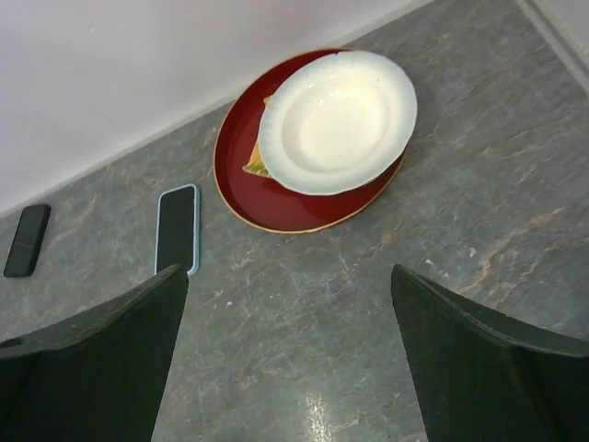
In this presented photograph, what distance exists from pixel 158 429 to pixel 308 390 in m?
0.220

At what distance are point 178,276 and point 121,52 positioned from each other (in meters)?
0.545

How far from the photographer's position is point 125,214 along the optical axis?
2.110ft

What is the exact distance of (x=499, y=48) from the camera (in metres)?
0.471

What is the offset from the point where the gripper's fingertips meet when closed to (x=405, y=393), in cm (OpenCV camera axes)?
(12.1, 16.2, 23.0)

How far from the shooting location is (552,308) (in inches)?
13.96

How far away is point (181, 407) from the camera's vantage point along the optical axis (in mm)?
474

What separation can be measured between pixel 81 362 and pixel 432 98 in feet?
1.675

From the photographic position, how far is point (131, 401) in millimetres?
98

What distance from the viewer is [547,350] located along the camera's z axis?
0.062 metres

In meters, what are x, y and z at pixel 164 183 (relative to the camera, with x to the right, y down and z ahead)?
(-0.225, -0.066, 0.629)

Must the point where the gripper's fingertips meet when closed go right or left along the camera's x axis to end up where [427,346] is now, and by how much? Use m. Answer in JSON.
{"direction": "right", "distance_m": 0.043}

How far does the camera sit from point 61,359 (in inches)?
2.68

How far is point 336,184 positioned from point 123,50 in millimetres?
398

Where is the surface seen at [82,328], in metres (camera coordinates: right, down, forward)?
(-0.049, 0.025, 0.084)

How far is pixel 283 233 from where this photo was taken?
0.472 m

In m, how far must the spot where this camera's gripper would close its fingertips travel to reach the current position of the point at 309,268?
0.325

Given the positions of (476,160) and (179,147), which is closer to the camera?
(476,160)

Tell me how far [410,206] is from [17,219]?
2.674 ft

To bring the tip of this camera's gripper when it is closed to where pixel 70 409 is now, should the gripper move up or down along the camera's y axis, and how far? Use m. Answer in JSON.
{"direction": "down", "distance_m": 0.017}

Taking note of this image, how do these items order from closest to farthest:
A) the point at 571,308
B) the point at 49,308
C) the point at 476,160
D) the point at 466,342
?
the point at 466,342 → the point at 571,308 → the point at 476,160 → the point at 49,308

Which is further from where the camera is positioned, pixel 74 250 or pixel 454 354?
pixel 74 250

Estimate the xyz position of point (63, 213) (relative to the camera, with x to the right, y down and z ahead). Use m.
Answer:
(-0.462, -0.017, 0.717)

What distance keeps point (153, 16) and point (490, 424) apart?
60.2 centimetres

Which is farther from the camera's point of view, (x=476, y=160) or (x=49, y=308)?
(x=49, y=308)

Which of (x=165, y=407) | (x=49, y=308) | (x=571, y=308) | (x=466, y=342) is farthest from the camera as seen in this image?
(x=49, y=308)

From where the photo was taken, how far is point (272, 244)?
504mm
